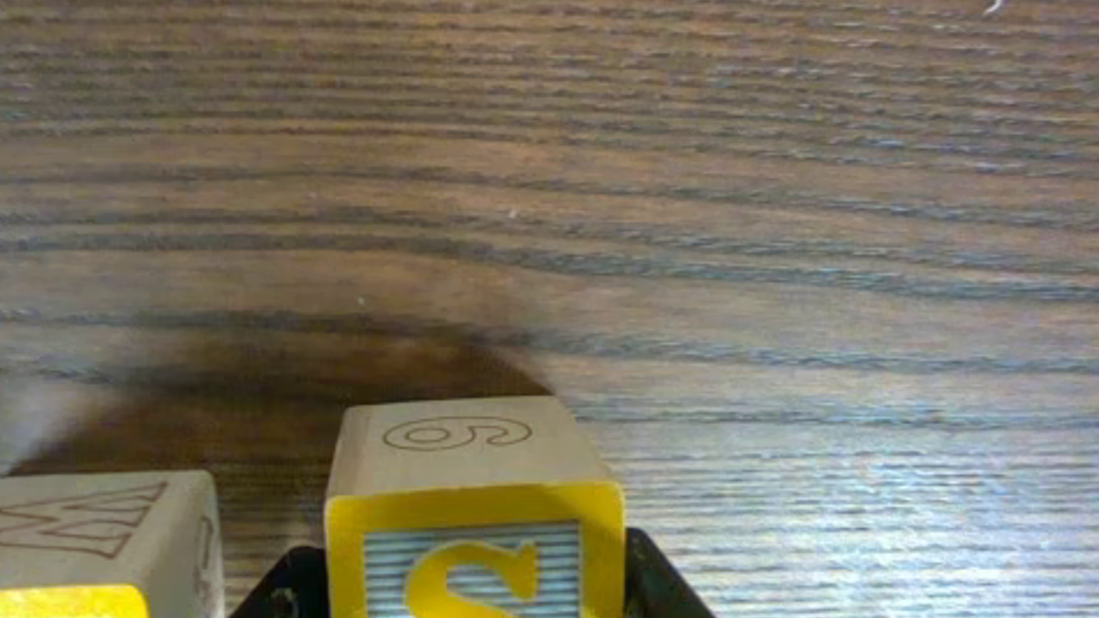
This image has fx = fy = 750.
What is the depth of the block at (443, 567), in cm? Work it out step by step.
Physical span ≈ 3.0 cm
Opposite edges: (329, 567), (623, 567)
Span in the image = 623 - 329 = 294 px
Distance from the camera = focal length * physical span / span in the image = 750 * 3.0 / 294 = 7.7 cm
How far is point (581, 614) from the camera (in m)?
0.078
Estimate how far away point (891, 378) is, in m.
0.109
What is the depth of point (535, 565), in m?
0.077
